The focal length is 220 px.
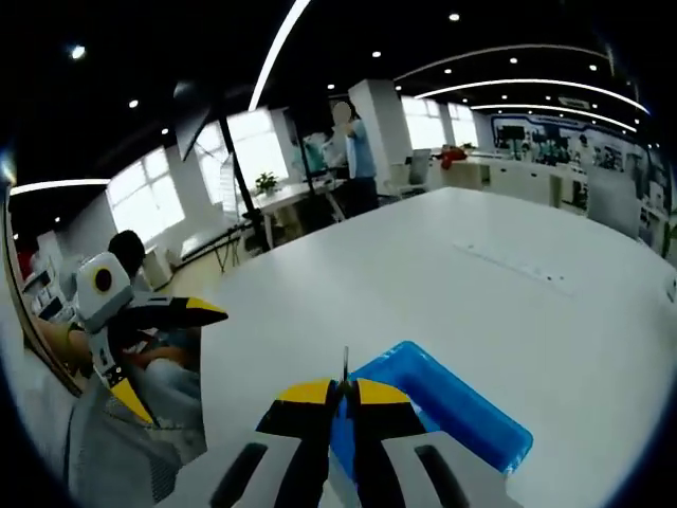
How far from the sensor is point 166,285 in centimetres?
298.5

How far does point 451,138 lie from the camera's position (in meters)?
4.72

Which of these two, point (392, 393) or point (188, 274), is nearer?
point (392, 393)

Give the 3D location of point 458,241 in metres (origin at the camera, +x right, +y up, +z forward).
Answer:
(0.279, 0.067, 0.479)

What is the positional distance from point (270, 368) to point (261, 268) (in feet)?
1.21

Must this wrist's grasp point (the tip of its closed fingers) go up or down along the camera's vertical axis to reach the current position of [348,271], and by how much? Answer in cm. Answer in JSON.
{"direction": "up", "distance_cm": 5.8}

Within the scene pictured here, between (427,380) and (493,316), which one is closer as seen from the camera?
(427,380)

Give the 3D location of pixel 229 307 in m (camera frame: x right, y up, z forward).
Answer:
(-0.252, -0.085, 0.454)

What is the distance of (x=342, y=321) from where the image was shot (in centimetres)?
34.4

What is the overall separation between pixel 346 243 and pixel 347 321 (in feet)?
1.01

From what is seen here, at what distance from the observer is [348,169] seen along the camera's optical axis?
219.6 cm

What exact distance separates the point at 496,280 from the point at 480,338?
0.14m

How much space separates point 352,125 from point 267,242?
1.59 m

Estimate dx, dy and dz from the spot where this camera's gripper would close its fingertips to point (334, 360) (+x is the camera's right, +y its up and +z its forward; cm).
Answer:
(-1.3, -5.7, 15.2)

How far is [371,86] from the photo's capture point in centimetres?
282.4

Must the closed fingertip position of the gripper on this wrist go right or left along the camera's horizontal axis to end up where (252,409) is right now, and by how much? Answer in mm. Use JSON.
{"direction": "left", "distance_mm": 116}

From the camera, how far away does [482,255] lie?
405 mm

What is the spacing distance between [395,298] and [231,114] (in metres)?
4.51

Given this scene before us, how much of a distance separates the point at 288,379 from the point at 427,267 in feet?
1.06

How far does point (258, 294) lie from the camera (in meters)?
0.47

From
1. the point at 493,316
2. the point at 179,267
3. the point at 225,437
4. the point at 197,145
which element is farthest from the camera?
the point at 179,267

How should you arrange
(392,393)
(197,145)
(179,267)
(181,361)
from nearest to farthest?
(392,393)
(181,361)
(197,145)
(179,267)

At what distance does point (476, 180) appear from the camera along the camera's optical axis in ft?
7.78

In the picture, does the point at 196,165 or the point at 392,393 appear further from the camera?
the point at 196,165

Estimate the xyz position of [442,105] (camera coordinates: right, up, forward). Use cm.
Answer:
(269.6, 438.1, 430.4)

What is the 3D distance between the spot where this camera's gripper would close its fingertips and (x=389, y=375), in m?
0.11

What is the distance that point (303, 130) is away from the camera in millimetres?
1515
